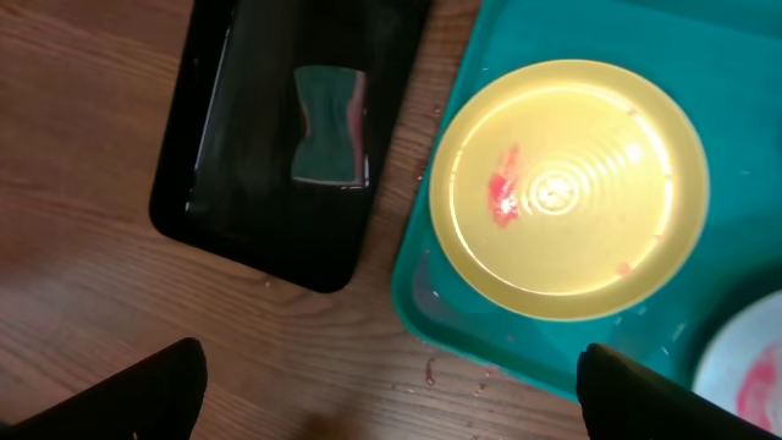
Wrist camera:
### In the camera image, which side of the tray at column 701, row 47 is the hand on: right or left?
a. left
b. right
a

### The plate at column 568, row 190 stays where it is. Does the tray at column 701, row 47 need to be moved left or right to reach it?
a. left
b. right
a

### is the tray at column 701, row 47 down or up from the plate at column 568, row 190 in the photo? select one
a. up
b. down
a

